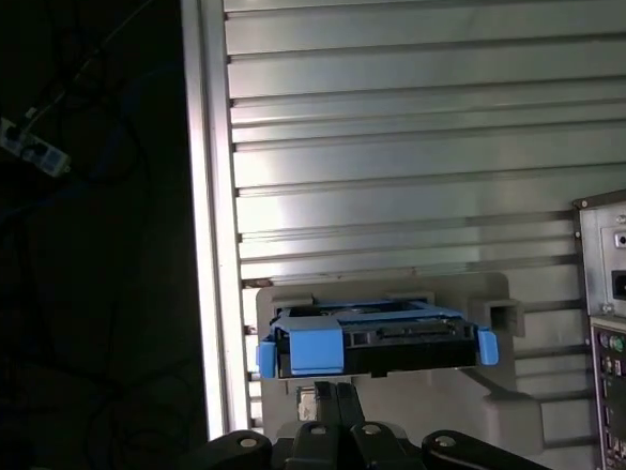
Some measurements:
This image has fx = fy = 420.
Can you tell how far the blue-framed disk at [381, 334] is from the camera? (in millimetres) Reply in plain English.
About 212 millimetres from the camera.

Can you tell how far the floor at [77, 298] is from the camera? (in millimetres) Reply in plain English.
About 1164 millimetres from the camera.

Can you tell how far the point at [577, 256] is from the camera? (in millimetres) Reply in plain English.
About 374 millimetres from the camera.

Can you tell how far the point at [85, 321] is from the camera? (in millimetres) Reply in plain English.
About 1162 millimetres from the camera.

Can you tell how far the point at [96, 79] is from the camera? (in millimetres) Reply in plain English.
About 1203 millimetres from the camera.

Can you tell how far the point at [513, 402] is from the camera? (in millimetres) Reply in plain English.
About 224 millimetres from the camera.

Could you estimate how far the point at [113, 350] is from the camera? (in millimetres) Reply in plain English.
Estimated at 1164 millimetres.

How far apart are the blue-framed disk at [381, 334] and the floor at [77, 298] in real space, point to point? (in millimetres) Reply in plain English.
~1182 millimetres

